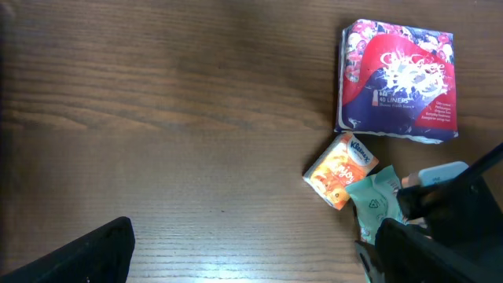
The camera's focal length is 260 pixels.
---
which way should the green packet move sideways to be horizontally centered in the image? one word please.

Left

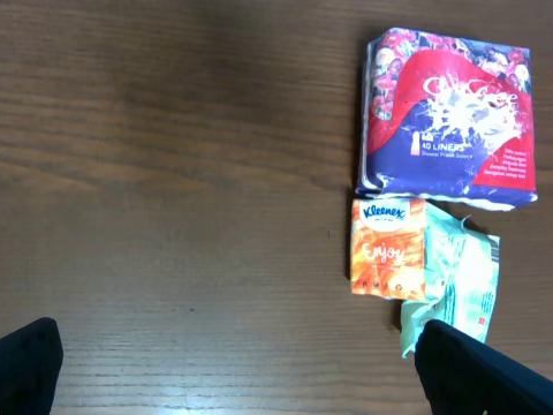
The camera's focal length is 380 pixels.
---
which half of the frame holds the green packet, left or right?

Right

